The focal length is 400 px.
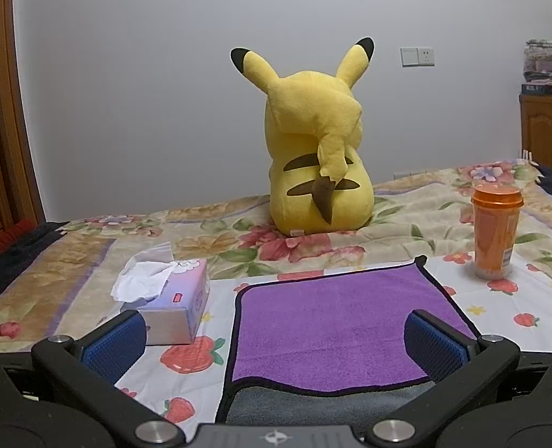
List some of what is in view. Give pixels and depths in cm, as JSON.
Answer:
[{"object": "purple towel", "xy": [328, 328], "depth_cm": 47.5}, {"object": "yellow plush toy", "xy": [318, 166], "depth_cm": 81.7}, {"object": "tissue box", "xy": [172, 301], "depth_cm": 47.2}]

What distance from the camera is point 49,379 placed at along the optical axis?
7.9cm

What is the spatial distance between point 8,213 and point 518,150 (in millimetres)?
2206

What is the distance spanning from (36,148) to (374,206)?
168.0 centimetres

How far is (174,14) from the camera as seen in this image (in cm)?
158.9

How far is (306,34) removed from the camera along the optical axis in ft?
5.401

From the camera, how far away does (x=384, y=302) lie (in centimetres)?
51.9

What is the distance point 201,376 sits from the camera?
41.3 centimetres

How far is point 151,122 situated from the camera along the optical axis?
1.738 meters

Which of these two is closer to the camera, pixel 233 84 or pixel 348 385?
pixel 348 385

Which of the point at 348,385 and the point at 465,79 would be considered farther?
the point at 465,79

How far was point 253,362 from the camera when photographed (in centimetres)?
42.6

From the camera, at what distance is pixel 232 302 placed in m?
0.572

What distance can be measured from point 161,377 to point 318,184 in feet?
1.632

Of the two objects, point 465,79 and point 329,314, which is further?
point 465,79

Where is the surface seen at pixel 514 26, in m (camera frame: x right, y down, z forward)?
(1.217, -1.011, 1.604)

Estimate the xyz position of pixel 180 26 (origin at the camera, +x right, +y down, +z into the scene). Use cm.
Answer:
(-42.9, -88.5, 160.9)

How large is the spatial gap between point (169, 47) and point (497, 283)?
1634 mm
